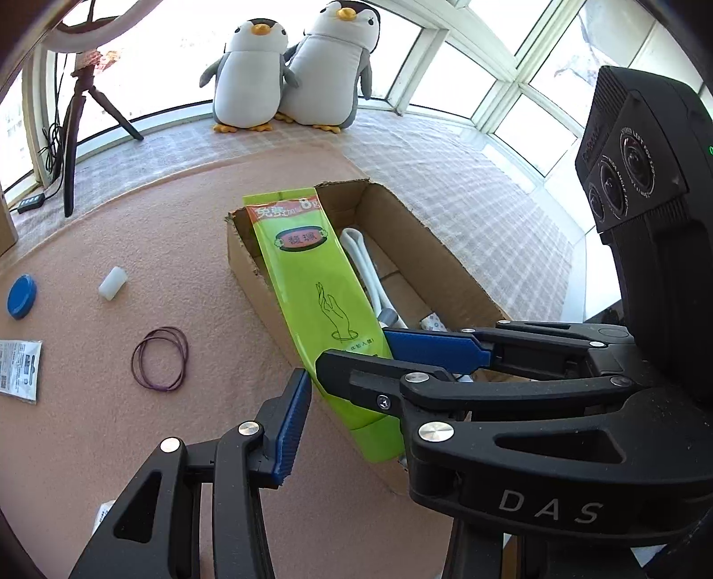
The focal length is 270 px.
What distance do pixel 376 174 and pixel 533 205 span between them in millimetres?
628

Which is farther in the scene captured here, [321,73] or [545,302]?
[545,302]

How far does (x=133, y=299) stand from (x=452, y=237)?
0.42m

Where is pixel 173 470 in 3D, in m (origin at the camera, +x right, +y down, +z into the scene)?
(-0.051, 0.045, 0.052)

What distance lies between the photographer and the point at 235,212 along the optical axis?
192 millimetres

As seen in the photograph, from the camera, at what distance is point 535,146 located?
101.8 centimetres

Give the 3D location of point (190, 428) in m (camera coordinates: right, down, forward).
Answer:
(-0.122, 0.091, 0.158)

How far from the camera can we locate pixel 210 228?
251mm

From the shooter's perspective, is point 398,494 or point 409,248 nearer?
point 398,494

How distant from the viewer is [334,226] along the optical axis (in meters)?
0.30

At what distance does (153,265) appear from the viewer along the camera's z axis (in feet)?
0.68

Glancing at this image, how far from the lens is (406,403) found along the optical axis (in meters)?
0.07

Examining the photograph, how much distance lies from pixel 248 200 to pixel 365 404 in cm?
12.2

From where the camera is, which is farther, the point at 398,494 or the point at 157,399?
the point at 398,494

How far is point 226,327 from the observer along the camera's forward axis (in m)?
0.21

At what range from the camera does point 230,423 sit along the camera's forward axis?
171 mm

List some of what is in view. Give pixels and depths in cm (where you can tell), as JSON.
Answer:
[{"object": "box", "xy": [249, 267], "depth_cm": 17.6}, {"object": "blue lid", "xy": [22, 296]}, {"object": "white cap", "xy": [112, 281]}, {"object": "sachet", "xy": [18, 369]}]

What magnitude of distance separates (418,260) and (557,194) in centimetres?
127.7
